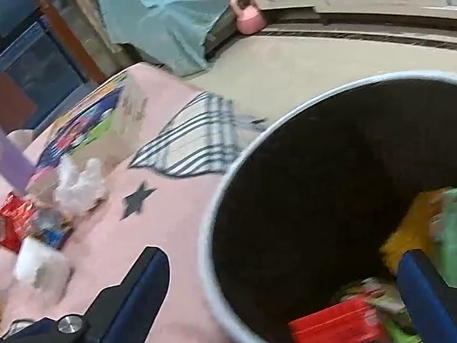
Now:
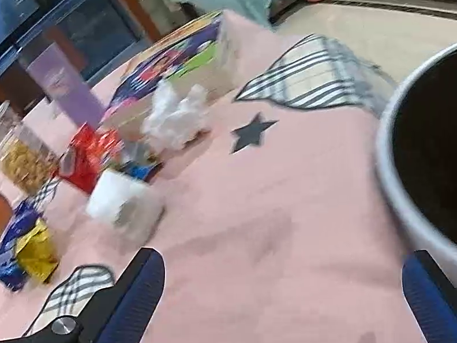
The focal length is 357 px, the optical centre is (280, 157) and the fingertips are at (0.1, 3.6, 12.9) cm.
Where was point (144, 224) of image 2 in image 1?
[56, 285]
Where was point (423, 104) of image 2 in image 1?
[266, 170]
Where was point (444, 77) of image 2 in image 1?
[292, 140]
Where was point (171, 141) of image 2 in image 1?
[77, 209]
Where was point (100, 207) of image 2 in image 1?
[23, 270]
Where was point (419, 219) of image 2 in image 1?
[216, 295]
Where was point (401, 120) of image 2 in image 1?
[235, 194]
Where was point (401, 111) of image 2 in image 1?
[234, 185]
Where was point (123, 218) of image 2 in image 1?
[39, 281]
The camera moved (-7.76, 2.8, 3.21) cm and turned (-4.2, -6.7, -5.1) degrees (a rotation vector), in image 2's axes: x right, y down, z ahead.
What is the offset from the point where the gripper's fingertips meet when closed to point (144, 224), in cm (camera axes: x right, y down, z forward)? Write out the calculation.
Same point in image 1: (56, 285)
Lens distortion: too large to triangulate
Depth by eye ≈ 27.3 cm
Right of the camera ≈ -11.1 cm
Down from the camera ≈ 5.5 cm
From the fingertips = (right, down, depth) - fingertips = (-11.1, 5.5, 27.3) - (0.1, 3.6, 12.9) = (-11.2, 1.9, 14.4) cm
If I closed now, would that point be between the fingertips? no
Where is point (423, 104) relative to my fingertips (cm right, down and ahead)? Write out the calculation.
Same point in image 1: (266, 170)
Lens distortion: too large to triangulate
Depth by eye ≈ 22.3 cm
Right of the camera ≈ 9.5 cm
Down from the camera ≈ -3.5 cm
From the fingertips = (right, down, depth) - fingertips = (9.5, -3.5, 22.3) - (0.1, 3.6, 12.9) = (9.4, -7.1, 9.4) cm
If I closed now, would that point be between the fingertips? no
